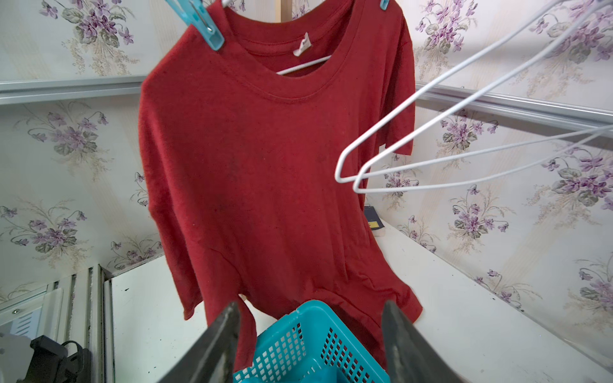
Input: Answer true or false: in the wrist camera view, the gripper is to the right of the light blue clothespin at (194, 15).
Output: True.
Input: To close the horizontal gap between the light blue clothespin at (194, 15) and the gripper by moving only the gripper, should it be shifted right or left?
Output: Left.
